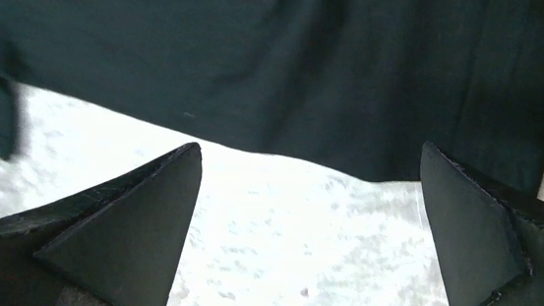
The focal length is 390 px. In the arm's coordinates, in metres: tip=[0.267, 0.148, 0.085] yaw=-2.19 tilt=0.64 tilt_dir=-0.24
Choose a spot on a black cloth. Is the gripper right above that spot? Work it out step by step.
Black cloth: pixel (337, 19)
Where the gripper would land: (347, 103)
Error right in the image ≈ -0.007 m
Error up in the image ≈ 0.046 m
Image right, in the arm's axes = (cos(yaw), sin(yaw)) = (cos(-2.19), sin(-2.19)) = (-0.580, -0.814)
Image up, in the arm's axes = (-sin(yaw), cos(yaw)) = (0.814, -0.580)
Move = error right × image right + error up × image up = -0.007 × (-0.580, -0.814) + 0.046 × (0.814, -0.580) = (0.042, -0.021) m
New position = tip + move = (0.267, 0.148) + (0.042, -0.021) = (0.309, 0.127) m
Length of the move = √(0.042² + (-0.021)²) = 0.047 m
Lined up (within 0.02 m)? 0.047 ≥ 0.02, so no
